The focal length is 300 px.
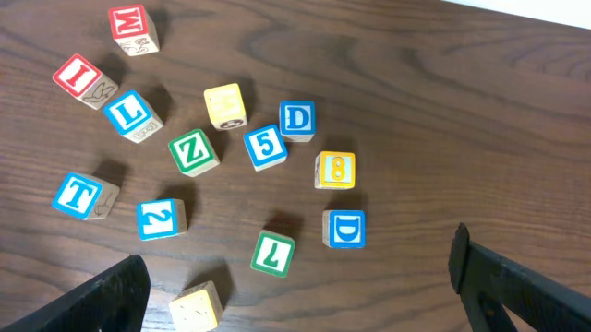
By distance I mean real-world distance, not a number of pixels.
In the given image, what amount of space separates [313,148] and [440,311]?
0.195m

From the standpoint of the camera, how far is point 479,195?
30.2 cm

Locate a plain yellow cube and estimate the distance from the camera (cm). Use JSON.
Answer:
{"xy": [196, 307], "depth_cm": 23.2}

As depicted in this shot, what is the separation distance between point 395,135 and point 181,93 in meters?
0.215

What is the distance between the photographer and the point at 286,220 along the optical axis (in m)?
0.279

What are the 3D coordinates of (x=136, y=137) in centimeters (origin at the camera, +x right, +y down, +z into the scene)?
(-13.9, -2.4, 26.4)

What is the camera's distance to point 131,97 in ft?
0.821

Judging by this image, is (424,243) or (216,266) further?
(424,243)

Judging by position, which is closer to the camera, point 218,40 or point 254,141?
point 254,141

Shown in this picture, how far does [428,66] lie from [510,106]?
9.9 cm

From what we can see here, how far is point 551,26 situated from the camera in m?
0.342

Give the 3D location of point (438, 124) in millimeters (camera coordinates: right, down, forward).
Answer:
(151, -41, 309)

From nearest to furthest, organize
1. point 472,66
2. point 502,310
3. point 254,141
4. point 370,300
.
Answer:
point 502,310 < point 254,141 < point 370,300 < point 472,66

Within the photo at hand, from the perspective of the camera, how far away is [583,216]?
0.310m

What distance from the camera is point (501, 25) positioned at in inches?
13.19

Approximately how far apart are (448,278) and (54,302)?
0.309 meters

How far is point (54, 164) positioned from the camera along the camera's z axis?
266 mm

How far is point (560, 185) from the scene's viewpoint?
12.31 inches
